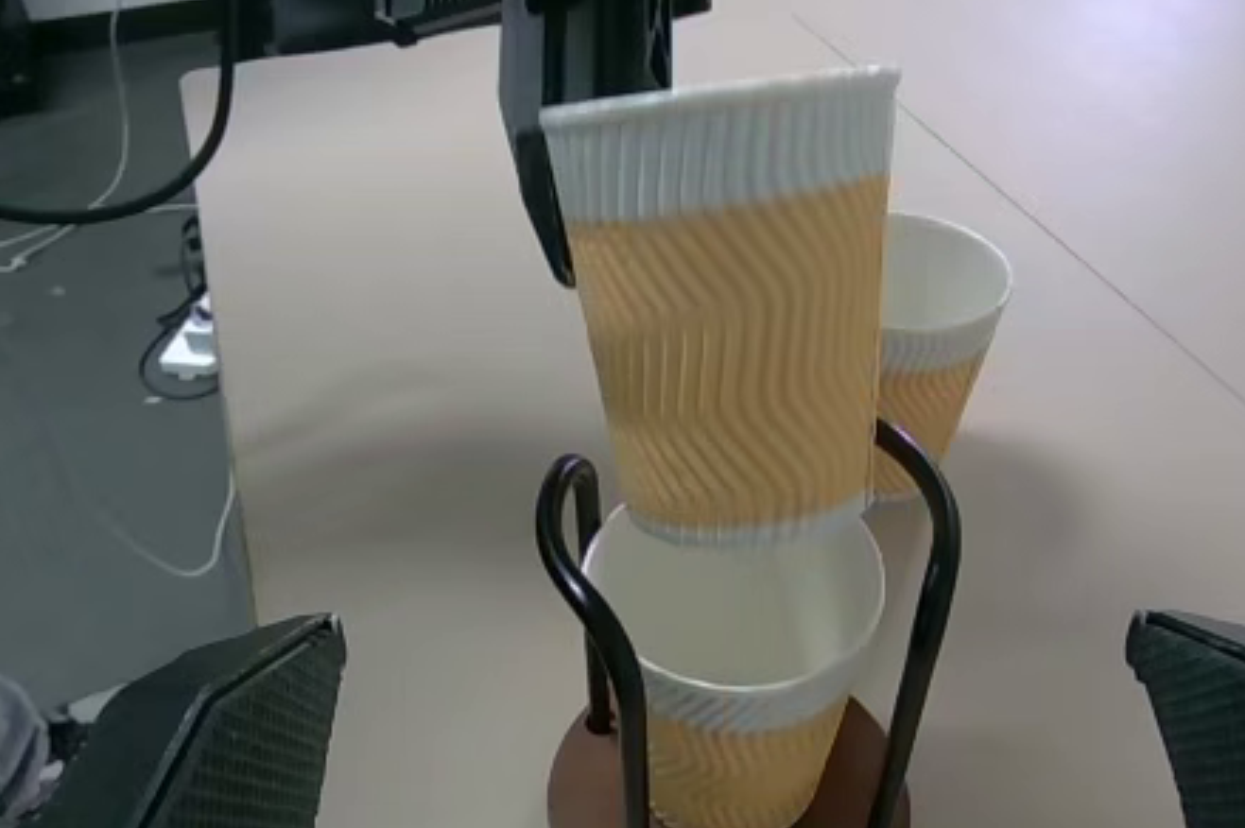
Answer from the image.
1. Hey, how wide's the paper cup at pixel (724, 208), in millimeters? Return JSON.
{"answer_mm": 55}
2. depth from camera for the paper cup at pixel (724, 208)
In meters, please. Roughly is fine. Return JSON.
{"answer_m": 0.19}
